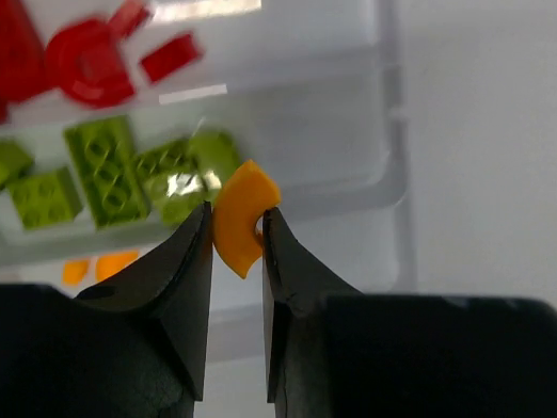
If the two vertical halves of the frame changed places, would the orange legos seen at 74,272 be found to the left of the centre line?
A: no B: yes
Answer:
A
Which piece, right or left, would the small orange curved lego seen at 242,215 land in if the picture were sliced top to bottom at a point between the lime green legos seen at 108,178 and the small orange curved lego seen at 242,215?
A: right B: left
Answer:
A
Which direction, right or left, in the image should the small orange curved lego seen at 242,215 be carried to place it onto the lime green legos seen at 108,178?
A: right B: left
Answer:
B
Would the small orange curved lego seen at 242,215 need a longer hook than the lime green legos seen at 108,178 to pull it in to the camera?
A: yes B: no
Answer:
B
